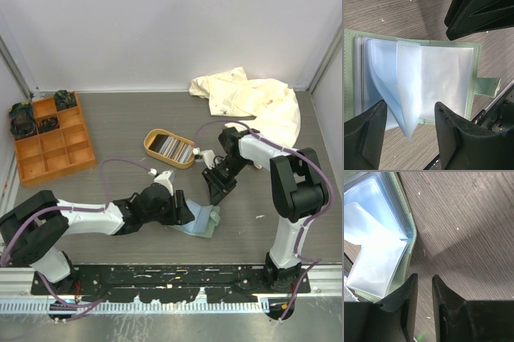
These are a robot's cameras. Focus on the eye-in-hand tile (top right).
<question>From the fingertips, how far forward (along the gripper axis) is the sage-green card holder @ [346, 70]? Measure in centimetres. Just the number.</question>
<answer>1.7</answer>
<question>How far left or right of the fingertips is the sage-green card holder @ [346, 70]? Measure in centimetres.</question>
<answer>left 5.7</answer>
